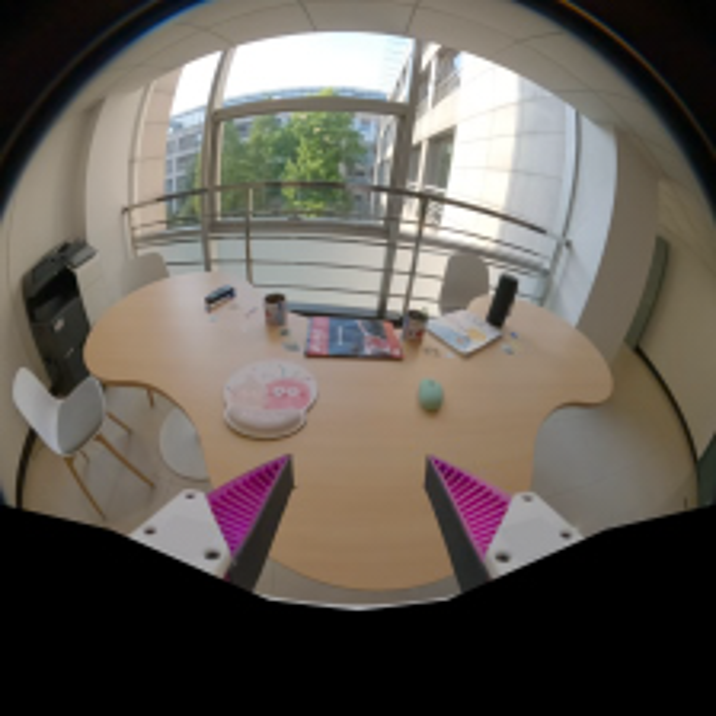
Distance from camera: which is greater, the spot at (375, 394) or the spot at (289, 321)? spot at (289, 321)
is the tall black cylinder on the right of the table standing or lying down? It's standing upright.
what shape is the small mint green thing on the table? rounded, like an egg
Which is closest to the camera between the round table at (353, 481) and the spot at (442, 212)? round table at (353, 481)
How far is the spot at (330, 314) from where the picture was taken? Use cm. 226.8
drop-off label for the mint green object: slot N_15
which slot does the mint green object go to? slot N_15
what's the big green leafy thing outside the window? It's a tree, or a clump of trees.
